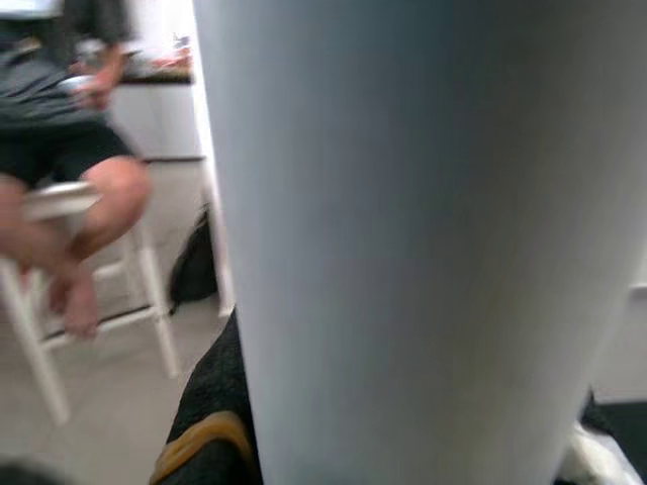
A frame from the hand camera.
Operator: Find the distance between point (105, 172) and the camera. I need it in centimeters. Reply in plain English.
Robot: Somewhere near 91.6 centimetres.
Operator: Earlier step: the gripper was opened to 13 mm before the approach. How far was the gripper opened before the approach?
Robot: 13 mm
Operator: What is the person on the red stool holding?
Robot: The stool is white, not red; they seem to hold something small and pale.
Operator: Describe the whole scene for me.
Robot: A large, smooth grey object fills much of the view, very close to the camera. Behind it on the left, a barefoot person in dark shorts sits in a pale room with a counter in the background. Dark fabric with a tan band shows near the bottom of the picture.
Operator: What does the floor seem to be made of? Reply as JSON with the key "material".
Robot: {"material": "smooth tile or concrete"}
